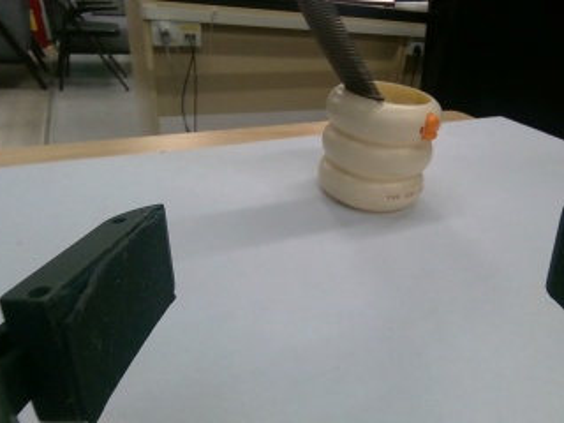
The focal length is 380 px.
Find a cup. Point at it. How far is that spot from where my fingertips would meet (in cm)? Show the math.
Where the fingertips would meet: at (351, 237), depth ≈ 11.4 cm
Cup: at (378, 145), depth ≈ 31.9 cm
Ahead = object depth - fingertip depth = 31.9 - 11.4 = 20.5 cm
Right of the fingertips ≈ 4.0 cm
Down from the fingertips ≈ -6.3 cm
Distance = sqrt(ahead^2 + right^2 + down^2) = sqrt(20.5^2 + 4.0^2 + (-6.3)^2) = 21.8 cm
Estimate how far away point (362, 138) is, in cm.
31.8
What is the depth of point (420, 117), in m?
0.306
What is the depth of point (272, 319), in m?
0.230
